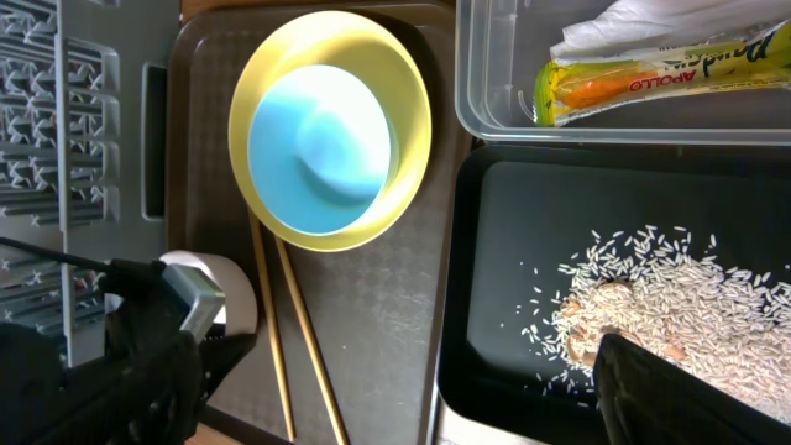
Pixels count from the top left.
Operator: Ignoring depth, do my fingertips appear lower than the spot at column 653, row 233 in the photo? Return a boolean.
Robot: true
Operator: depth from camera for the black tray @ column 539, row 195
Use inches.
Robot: 10.8 inches
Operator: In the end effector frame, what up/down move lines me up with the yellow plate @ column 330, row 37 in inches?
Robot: 2.8 inches up
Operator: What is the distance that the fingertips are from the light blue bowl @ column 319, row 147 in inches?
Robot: 10.5 inches
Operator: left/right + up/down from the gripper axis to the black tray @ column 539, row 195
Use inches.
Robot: 3.9 inches right and 1.1 inches down
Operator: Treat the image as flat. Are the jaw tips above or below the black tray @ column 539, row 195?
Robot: below
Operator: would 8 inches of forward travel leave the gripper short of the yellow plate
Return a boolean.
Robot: true
